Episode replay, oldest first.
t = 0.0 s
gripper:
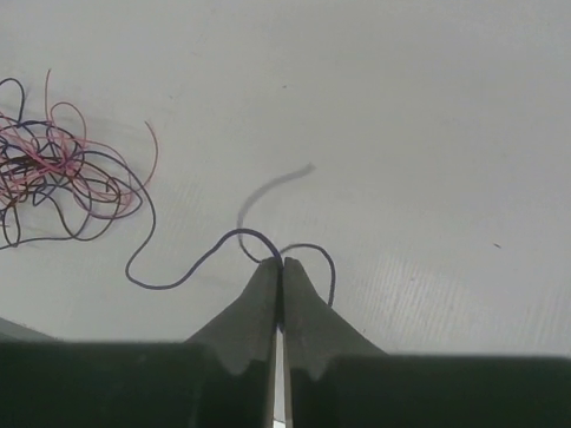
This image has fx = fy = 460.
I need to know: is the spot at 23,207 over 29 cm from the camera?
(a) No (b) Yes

(b)

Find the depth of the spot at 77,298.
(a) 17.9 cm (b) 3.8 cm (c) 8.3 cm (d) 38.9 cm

(d)

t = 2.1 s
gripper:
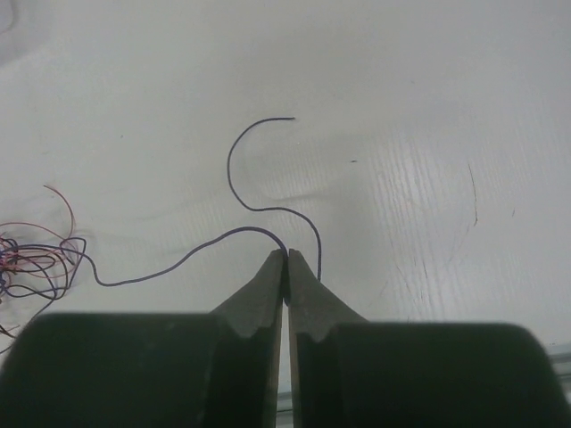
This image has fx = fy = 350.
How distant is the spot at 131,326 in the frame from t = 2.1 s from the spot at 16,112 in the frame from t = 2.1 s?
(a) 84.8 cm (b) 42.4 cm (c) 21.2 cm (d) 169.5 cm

(b)

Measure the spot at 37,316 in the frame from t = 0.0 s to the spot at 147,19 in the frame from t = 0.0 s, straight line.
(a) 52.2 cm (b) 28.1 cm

(b)

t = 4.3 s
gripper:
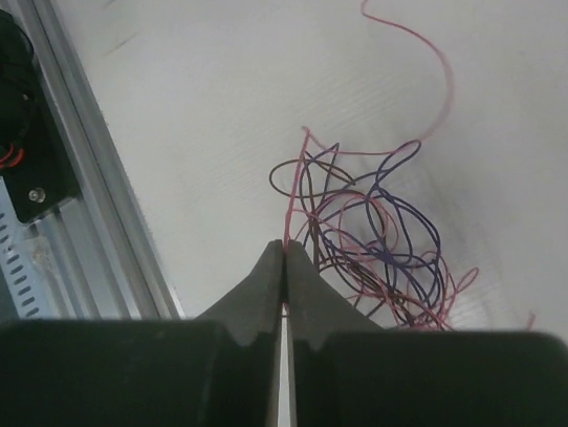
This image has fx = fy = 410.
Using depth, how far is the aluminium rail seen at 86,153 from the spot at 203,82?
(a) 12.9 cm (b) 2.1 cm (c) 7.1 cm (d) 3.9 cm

(a)

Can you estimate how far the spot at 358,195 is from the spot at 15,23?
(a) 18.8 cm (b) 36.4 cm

(b)

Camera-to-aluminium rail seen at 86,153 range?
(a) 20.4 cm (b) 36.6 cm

(b)

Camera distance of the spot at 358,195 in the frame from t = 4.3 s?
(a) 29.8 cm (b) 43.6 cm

(a)

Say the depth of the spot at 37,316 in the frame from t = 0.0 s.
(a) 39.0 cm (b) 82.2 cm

(a)

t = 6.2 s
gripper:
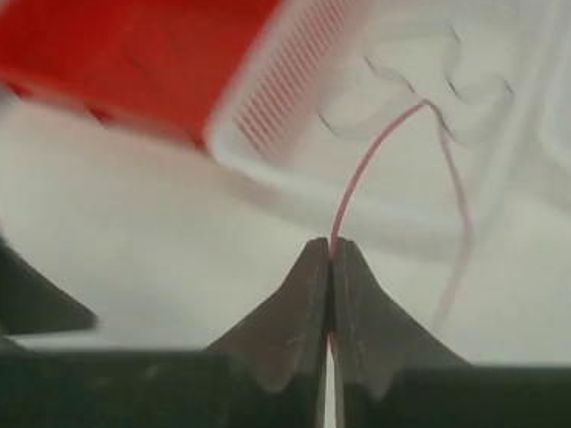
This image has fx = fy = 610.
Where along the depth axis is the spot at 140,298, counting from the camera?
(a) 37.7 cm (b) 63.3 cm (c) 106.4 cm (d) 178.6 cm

(b)

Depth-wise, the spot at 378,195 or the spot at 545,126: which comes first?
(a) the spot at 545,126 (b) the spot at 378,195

(a)

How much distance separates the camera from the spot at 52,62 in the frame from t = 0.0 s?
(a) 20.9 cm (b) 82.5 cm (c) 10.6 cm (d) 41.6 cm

(d)

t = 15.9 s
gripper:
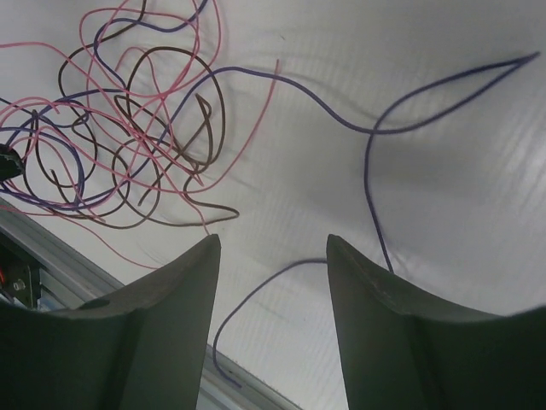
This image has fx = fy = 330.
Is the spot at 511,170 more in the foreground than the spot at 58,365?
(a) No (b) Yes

(a)

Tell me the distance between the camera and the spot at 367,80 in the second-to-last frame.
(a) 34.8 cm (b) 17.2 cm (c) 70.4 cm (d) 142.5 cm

(c)

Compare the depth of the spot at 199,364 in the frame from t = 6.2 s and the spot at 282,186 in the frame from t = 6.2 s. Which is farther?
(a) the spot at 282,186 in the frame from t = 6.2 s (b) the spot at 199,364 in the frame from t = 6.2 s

(a)

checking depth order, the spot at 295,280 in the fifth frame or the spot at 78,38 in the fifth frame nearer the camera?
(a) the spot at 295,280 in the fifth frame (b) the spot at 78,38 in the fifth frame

(a)

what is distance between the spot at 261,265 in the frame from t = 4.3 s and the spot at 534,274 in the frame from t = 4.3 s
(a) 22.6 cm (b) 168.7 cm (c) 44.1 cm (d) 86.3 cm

(a)

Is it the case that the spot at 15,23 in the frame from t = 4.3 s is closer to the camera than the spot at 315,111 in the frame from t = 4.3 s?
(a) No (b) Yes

(a)

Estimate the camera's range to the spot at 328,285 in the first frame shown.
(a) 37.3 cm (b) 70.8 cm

(a)

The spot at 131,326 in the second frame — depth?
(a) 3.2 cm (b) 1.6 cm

(a)

